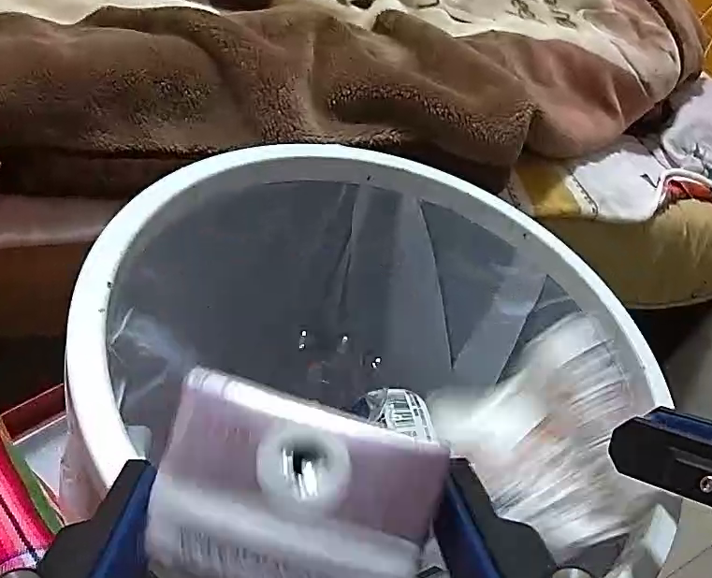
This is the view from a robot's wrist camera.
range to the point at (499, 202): 0.291 meters
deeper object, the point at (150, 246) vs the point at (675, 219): the point at (675, 219)
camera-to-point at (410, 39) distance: 0.609 meters
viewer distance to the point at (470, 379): 0.327 meters
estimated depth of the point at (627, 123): 0.843 meters
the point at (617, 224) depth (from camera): 0.675 meters
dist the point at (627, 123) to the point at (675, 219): 0.189 meters
